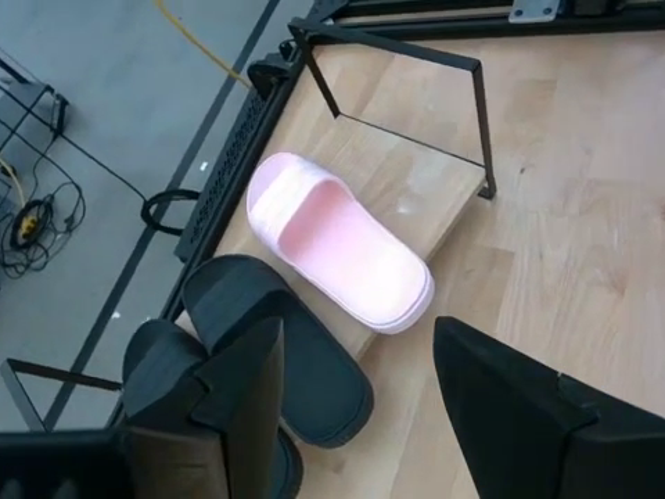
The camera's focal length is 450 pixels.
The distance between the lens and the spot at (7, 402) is 1740 mm.
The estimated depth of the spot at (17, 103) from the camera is 2543 mm.
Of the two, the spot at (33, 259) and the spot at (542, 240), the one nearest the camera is the spot at (542, 240).
